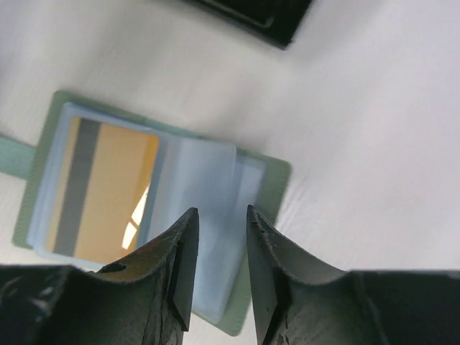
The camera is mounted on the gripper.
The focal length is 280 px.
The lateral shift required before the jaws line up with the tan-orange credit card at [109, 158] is 7cm to the left.
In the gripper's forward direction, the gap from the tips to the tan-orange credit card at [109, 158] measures 4cm.
